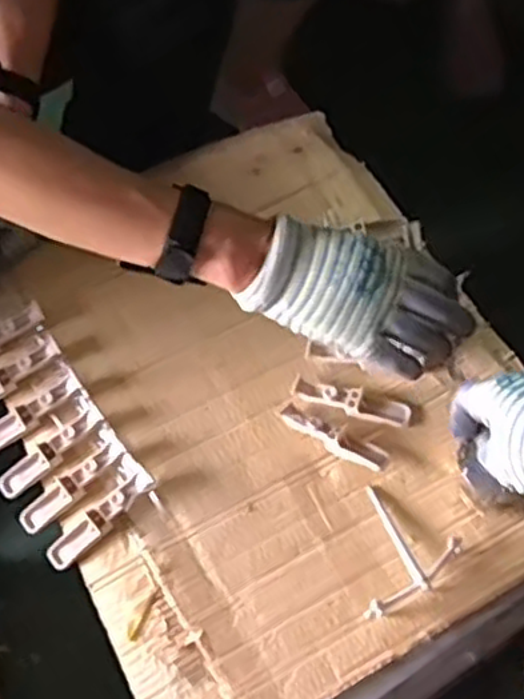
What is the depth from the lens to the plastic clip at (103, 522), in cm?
65.9
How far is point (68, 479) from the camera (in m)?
0.66
